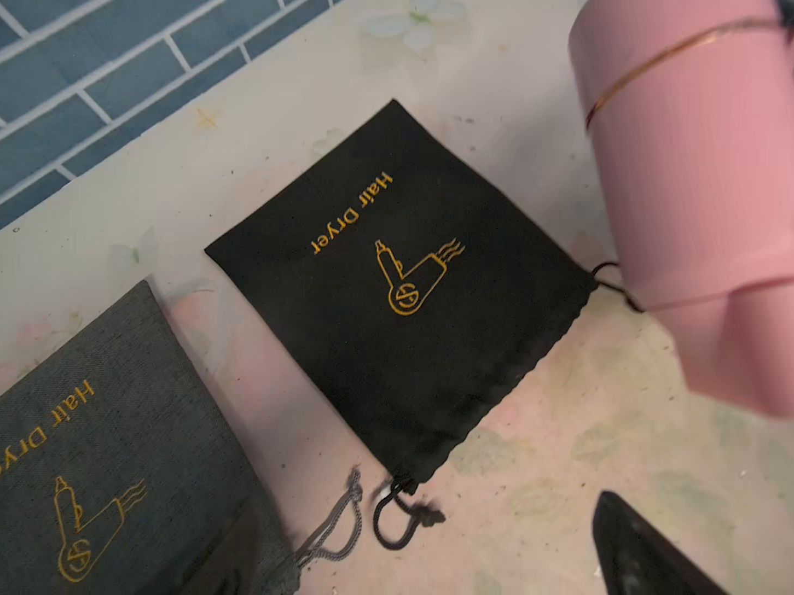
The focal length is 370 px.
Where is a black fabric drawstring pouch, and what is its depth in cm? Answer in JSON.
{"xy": [405, 281], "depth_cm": 29.2}
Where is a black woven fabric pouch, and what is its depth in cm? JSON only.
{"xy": [92, 489], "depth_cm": 24.5}
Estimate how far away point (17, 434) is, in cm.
26.1
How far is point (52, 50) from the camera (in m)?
0.30
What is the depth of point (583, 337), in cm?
28.0
